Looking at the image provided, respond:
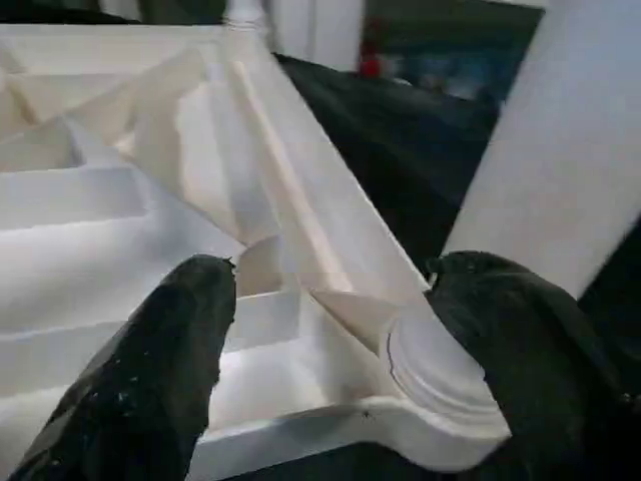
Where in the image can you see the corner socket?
[432,366]

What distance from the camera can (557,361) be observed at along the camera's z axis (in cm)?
7.0

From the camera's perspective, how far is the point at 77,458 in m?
0.054

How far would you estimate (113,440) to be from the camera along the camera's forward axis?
5.9 cm

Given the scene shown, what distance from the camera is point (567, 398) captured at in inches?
2.66

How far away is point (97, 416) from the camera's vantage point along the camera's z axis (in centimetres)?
5.8

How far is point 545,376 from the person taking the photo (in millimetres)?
72

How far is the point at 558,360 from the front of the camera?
2.76 inches

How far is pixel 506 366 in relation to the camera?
0.267 feet

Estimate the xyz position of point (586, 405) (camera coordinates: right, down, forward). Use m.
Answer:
(0.044, 0.027, 0.065)

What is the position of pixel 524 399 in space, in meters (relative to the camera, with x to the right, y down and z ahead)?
(0.040, 0.030, 0.077)
